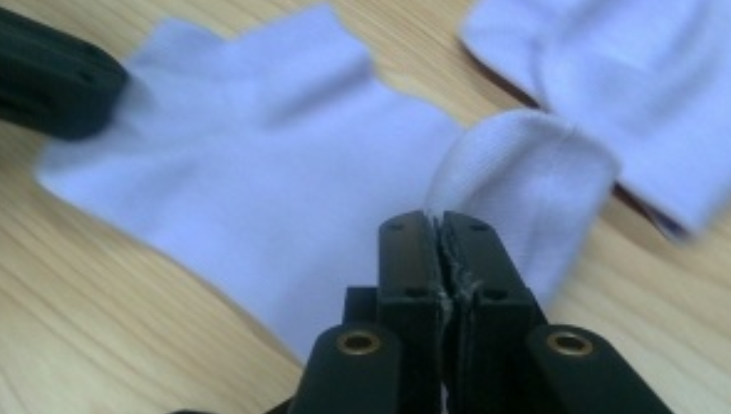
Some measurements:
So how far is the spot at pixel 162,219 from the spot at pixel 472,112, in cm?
9.7cm
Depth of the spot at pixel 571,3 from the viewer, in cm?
18.2cm
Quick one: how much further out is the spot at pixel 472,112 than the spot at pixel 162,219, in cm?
2.3cm
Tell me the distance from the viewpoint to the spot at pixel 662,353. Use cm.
13.1cm
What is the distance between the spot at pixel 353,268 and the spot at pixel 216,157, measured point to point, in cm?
5.2cm
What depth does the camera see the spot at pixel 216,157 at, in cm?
15.7cm
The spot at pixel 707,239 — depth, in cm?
14.7cm
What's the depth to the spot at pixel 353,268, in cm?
14.0cm
